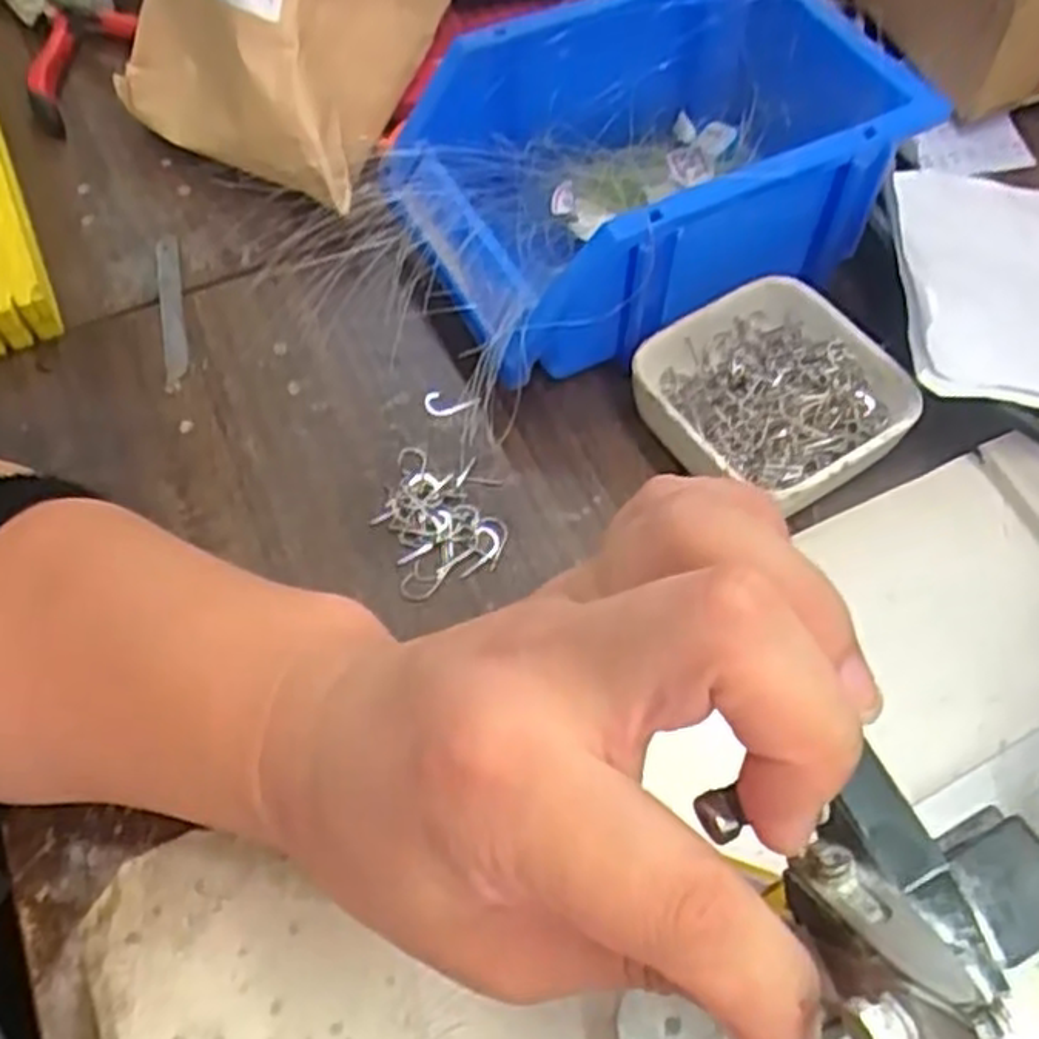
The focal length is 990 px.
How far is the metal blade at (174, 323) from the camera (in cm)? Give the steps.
Edges: (166, 235), (179, 388)
Physical size ≈ 6.4 cm
Size in pixels = sqrt((179 - 166)^2 + (388 - 235)^2) = 154 px
Distance = focal length * physical size / size in pixels = 990 * 6.4 / 154 = 41.1 cm
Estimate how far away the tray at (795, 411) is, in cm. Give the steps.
Edges: (688, 314), (852, 480)
Physical size ≈ 8.5 cm
Size in pixels = sqrt((852 - 688)^2 + (480 - 314)^2) = 233 px
Distance = focal length * physical size / size in pixels = 990 * 8.5 / 233 = 36.1 cm
